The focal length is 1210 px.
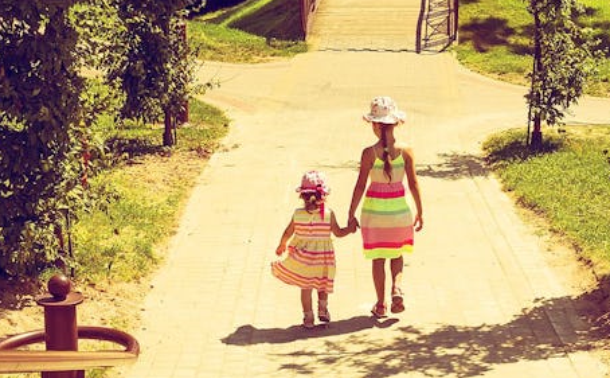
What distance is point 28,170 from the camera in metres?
11.3

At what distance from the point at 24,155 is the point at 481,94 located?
44.4 feet

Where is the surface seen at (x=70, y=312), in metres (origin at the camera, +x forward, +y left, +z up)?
(4.35, 0.84, -0.44)

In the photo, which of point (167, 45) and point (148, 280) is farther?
point (167, 45)

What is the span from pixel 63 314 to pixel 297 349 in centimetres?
629

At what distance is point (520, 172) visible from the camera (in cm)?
1683

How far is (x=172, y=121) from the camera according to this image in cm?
1834

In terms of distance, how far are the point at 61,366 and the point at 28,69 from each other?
756cm

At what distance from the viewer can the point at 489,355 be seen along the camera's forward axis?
1031 centimetres

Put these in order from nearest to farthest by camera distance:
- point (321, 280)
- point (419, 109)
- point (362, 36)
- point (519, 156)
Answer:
point (321, 280) → point (519, 156) → point (419, 109) → point (362, 36)

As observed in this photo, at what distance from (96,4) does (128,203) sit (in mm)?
3415

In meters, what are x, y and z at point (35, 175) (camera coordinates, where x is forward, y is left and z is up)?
(11.47, 2.53, 0.13)

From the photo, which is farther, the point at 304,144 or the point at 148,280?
the point at 304,144

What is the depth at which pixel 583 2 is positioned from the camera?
29.1 meters

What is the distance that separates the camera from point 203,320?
11.3 m

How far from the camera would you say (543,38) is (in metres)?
18.2

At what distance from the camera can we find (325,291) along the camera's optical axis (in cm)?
1084

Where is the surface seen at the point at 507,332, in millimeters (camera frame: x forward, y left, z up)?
(10887, -1821, -1295)

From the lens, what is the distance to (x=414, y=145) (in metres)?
19.3

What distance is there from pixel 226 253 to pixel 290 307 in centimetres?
193

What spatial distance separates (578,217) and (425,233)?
186 centimetres

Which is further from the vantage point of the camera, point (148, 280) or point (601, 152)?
point (601, 152)

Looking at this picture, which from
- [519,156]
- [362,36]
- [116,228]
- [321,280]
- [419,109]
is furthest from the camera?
[362,36]
